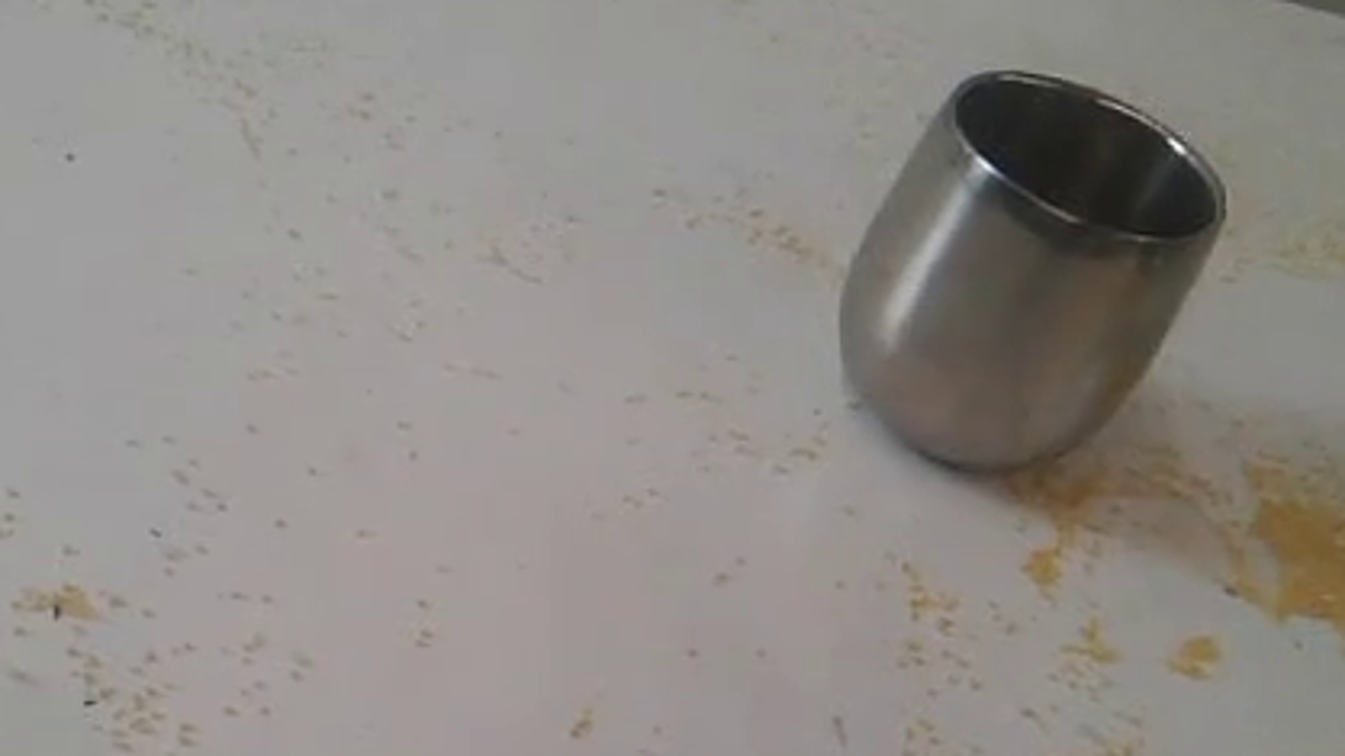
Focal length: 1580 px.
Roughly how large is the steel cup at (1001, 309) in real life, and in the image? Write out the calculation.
Real span ≈ 9.4 cm
Edges: (924, 451), (1115, 101)
Span in the image = sqrt((1115 - 924)^2 + (451 - 101)^2) = 399 px
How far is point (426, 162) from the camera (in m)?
0.42
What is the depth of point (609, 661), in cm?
30.7
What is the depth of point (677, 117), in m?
0.47
